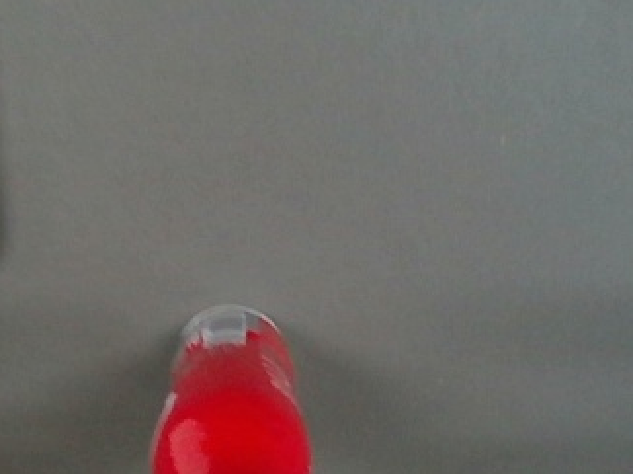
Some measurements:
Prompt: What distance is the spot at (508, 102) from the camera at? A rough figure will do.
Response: 34 cm

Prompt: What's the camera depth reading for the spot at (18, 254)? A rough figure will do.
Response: 32 cm

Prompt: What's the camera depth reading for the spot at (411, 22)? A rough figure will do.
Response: 33 cm

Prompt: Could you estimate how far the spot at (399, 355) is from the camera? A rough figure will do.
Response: 35 cm

